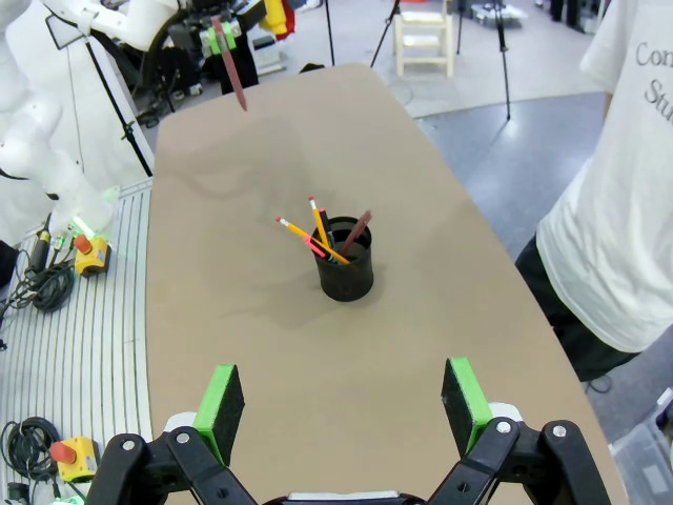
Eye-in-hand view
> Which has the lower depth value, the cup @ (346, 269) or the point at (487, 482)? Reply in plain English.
The nearer one is the point at (487, 482).
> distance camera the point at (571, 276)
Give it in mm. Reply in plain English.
The camera is 605 millimetres from the point at (571, 276).
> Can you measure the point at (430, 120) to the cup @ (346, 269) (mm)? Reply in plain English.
I get 2105 millimetres.
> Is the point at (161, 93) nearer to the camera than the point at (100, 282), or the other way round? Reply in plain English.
Going with the point at (100, 282).
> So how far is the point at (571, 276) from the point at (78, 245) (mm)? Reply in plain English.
About 1056 millimetres apart.
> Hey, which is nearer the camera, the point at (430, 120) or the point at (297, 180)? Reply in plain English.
That's the point at (297, 180).
